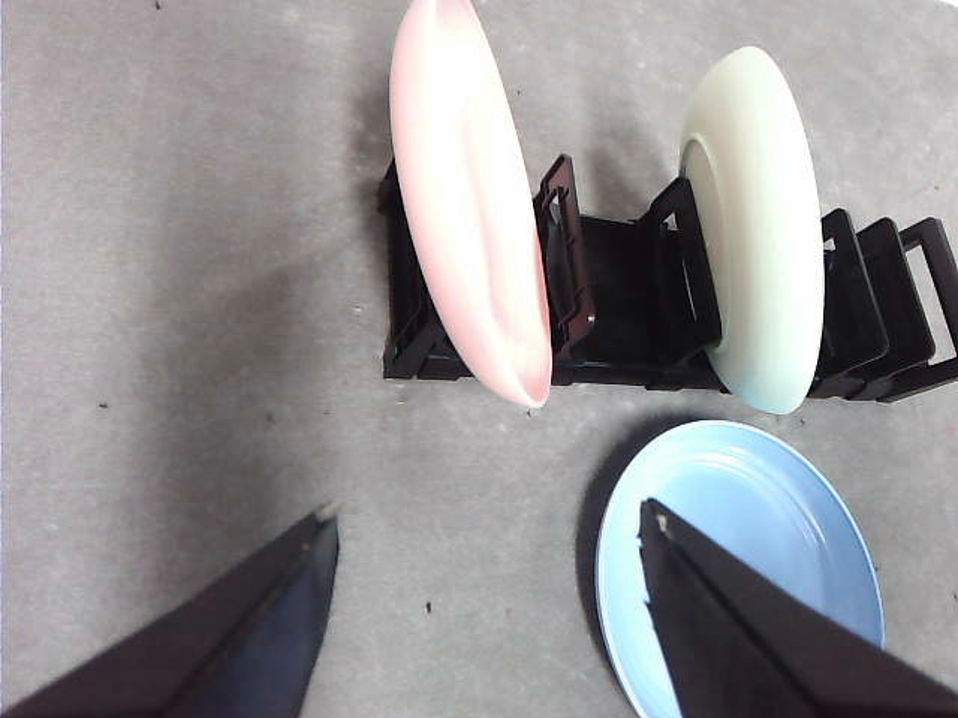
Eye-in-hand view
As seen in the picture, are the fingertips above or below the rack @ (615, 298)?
below
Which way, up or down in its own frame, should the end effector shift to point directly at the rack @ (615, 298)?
down
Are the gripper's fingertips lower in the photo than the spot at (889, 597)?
no
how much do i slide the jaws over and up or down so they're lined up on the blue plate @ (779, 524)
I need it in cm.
right by 18.0 centimeters, then down by 17.6 centimeters
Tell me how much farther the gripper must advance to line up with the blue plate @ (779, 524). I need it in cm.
roughly 26.1 centimeters
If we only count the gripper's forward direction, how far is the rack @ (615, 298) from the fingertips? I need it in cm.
roughly 32.2 centimeters
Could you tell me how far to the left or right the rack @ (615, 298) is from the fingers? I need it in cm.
right by 8.0 centimeters
